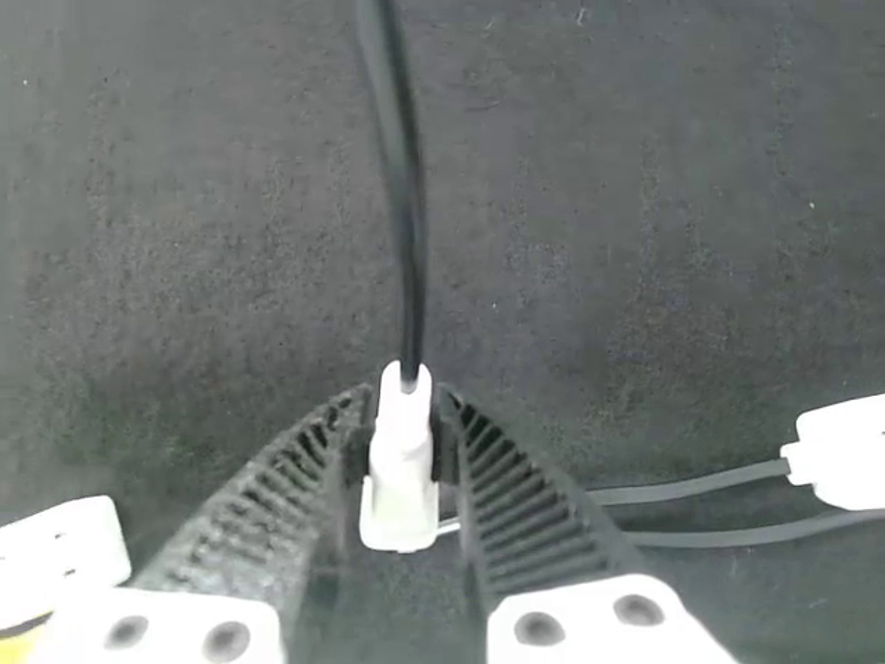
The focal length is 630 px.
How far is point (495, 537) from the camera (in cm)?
8.9
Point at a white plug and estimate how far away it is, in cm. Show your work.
Location: (401, 494)
Endpoints: (369, 457), (432, 457)
Apparent span = 432 - 369 = 63 px
Real span ≈ 1.2 cm
Depth = focal length × real span / apparent span = 630 × 1.2 / 63 = 12.0 cm
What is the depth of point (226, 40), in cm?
23.4
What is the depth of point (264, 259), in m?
0.220
